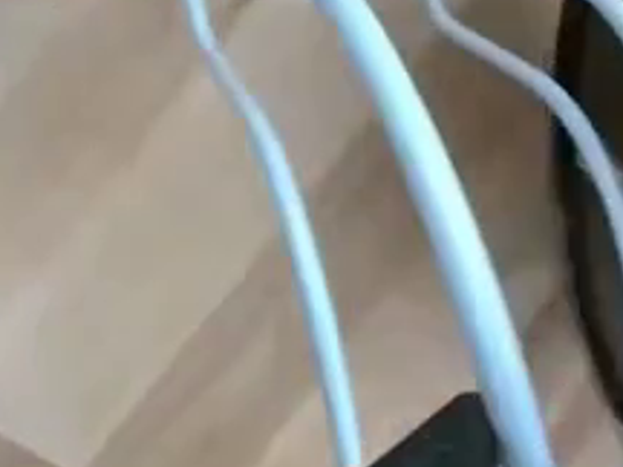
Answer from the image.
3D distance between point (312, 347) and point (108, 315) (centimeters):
7
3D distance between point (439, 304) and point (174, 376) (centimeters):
9
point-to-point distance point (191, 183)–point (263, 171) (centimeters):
2
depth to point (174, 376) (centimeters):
32
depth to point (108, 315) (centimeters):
32
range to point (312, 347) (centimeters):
33
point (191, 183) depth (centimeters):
32
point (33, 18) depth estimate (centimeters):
31
